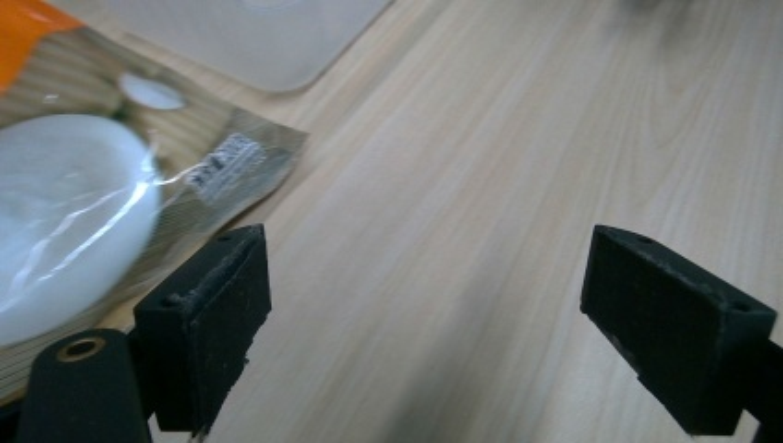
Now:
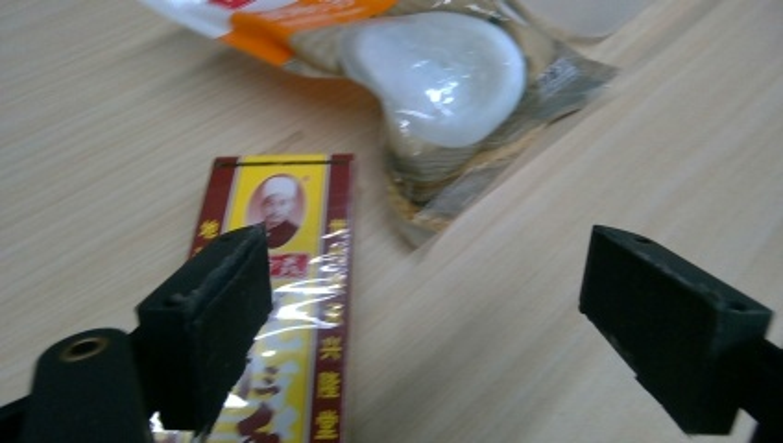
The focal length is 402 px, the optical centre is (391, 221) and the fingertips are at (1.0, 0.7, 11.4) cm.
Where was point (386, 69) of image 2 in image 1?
out of view
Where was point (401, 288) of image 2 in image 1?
out of view
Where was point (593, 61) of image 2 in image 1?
[284, 126]
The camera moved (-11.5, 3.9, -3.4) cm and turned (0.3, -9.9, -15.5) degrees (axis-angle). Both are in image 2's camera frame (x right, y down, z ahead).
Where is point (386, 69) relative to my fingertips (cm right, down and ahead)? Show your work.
In image 1: out of view, so can't triangulate
Depth by eye ≈ 16.2 cm
Right of the camera = (x - centre x) · depth / focal length = (386 - 391) · 16.2 / 402 = -0.2 cm
Down from the camera = (y - centre y) · depth / focal length = (69 - 221) · 16.2 / 402 = -6.1 cm
From the fingertips = (right, down, depth) - fingertips = (-0.2, -6.1, 16.2) - (1.0, 0.7, 11.4) = (-1.2, -6.8, 4.8) cm
Between the fingers? no
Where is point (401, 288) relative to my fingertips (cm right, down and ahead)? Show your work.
In image 1: out of view, so can't triangulate
Depth by eye ≈ 16.3 cm
Right of the camera = (x - centre x) · depth / focal length = (401 - 391) · 16.3 / 402 = 0.4 cm
Down from the camera = (y - centre y) · depth / focal length = (288 - 221) · 16.3 / 402 = 2.7 cm
From the fingertips = (right, down, depth) - fingertips = (0.4, 2.7, 16.3) - (1.0, 0.7, 11.4) = (-0.6, 2.0, 4.9) cm
Between the fingers? no
